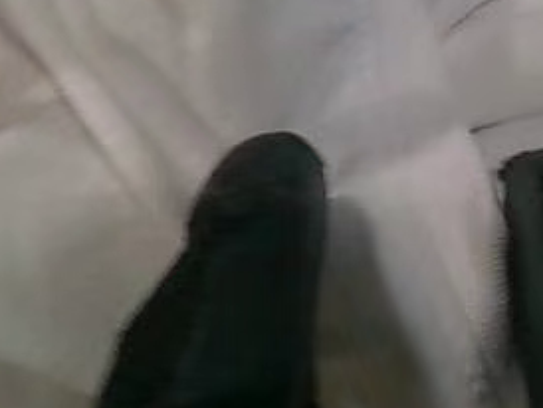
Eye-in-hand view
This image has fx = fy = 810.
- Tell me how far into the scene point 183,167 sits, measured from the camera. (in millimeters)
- About 118 millimeters from the camera.
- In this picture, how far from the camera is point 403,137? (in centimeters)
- 10.7 centimeters from the camera.
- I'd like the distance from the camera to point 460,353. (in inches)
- 3.7 inches or so.
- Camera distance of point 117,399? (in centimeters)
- Roughly 7.0 centimeters.
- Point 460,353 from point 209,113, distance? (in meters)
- approx 0.047 meters
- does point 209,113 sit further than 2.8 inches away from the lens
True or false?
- true
